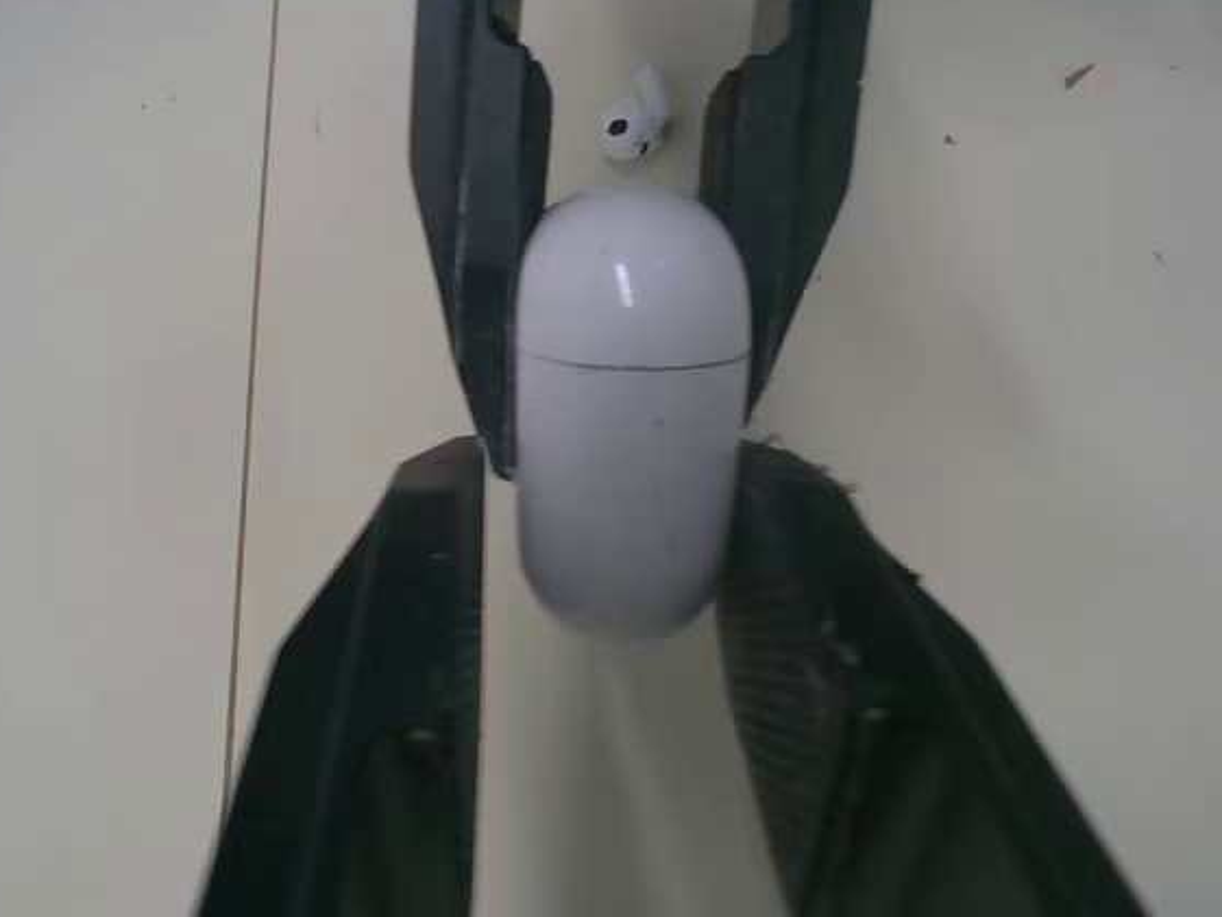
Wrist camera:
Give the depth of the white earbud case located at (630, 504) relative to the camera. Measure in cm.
7.7
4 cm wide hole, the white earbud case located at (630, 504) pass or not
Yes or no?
yes
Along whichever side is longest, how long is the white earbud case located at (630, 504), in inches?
1.7
